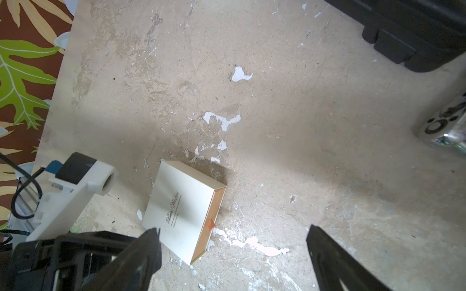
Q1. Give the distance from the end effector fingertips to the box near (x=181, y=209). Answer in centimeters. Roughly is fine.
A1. Roughly 13 cm.

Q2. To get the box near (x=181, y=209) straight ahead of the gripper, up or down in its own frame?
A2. Down.

